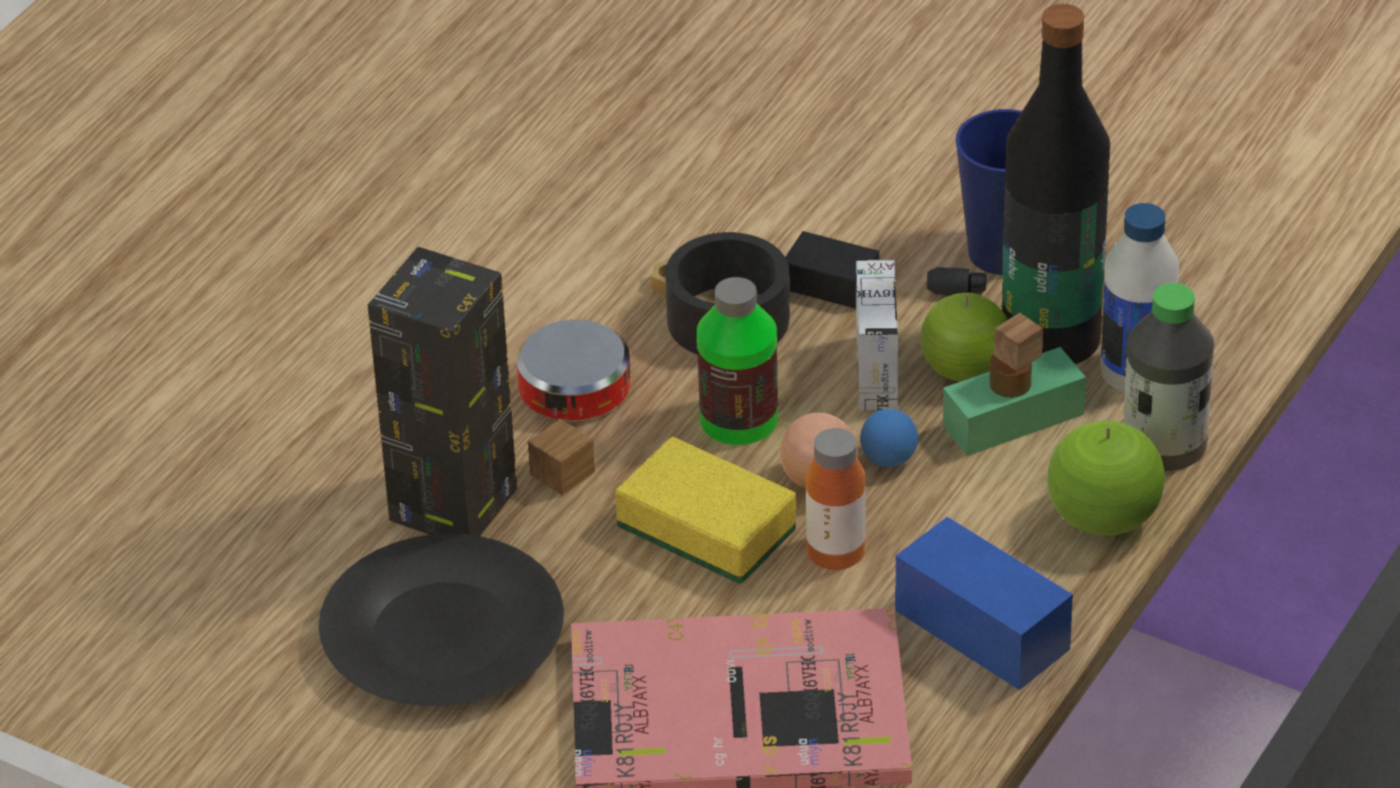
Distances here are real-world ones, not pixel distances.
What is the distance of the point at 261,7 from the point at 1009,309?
2.488 feet

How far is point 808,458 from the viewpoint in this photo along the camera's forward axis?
308.4cm

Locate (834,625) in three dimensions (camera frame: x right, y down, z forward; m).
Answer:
(0.094, 0.163, 2.996)

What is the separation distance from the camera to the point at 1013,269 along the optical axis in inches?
124.95

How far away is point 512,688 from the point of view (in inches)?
117.24

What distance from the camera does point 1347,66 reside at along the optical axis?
3.486 m

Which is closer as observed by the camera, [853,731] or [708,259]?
[853,731]

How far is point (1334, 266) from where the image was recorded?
3.297 metres

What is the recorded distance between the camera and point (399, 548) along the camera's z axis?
306.5cm

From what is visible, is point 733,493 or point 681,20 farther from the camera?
point 681,20

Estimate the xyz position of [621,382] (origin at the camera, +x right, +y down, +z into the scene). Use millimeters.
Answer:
(-59, -9, 3180)

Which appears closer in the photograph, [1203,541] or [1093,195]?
[1093,195]

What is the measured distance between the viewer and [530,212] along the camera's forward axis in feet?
11.062

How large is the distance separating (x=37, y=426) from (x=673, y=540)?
1.645 ft

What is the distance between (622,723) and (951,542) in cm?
26.9

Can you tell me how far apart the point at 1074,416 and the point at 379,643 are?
21.80 inches

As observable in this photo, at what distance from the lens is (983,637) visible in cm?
296.3

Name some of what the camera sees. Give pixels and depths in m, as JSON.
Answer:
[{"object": "can", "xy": [573, 370], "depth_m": 3.175}]
